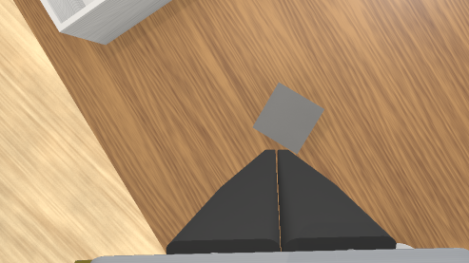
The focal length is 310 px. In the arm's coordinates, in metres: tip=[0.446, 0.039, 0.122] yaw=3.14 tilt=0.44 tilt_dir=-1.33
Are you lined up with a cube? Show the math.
Cube: at (288, 118)
Going straight down, the gripper lands at: (287, 136)
Gap right in the picture ≈ 0.000 m
Gap up in the picture ≈ 0.013 m
Picture right, in the arm's axes = (cos(yaw), sin(yaw)) = (cos(3.14), sin(3.14)) = (-1.000, 0.002)
Picture up, in the arm's axes = (-sin(yaw), cos(yaw)) = (-0.002, -1.000)
Move = gap right * picture right + gap up * picture up = 0.000 * (-1.000, 0.002) + 0.013 * (-0.002, -1.000) = (0.000, -0.013) m
Goal = tip + move = (0.446, 0.039) + (0.000, -0.013) = (0.446, 0.026) m
Distance to move = sqrt(0.000^2 + (-0.013)^2) = 0.013 m
Lined up (within 0.02 m)? 0.013 < 0.02, so yes
